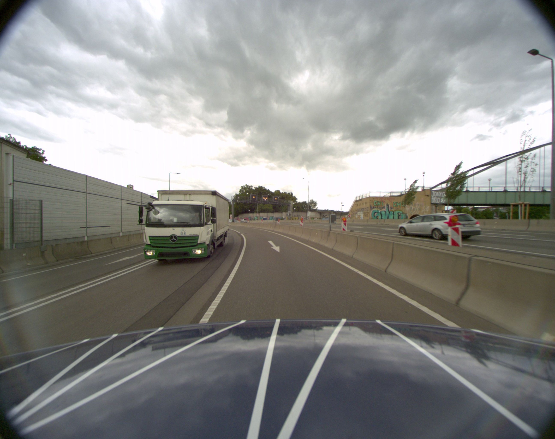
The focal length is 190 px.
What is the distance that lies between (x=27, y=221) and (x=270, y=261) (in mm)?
11832

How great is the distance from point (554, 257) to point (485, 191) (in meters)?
35.9

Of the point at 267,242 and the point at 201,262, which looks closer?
the point at 201,262

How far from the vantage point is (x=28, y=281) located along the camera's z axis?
259 inches

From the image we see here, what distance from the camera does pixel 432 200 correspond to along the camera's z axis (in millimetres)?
32188

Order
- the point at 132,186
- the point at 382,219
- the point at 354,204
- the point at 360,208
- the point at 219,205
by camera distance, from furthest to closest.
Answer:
the point at 132,186, the point at 354,204, the point at 360,208, the point at 382,219, the point at 219,205

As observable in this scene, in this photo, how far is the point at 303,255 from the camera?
887 centimetres

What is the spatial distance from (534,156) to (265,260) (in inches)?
838

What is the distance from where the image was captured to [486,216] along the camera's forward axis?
8.89 metres

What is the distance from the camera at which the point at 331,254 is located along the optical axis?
8.75 metres

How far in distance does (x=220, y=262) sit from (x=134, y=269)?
326 centimetres

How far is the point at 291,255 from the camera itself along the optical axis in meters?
9.00

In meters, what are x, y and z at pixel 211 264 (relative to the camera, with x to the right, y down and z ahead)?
(-2.65, 1.69, 7.67)

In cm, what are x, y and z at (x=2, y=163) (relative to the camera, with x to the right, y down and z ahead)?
(-1392, -293, 981)

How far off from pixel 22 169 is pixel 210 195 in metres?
8.88

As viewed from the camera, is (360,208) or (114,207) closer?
(114,207)

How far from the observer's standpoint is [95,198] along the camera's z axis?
44.4 feet

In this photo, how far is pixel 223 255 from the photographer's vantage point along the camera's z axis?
9685 mm

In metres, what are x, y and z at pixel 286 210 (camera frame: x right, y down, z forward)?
(2.77, -3.96, 70.78)

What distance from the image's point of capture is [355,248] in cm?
730

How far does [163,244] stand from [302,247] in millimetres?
6976

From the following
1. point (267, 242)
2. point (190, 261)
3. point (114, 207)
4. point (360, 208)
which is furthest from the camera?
point (360, 208)

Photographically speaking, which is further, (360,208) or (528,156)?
(360,208)
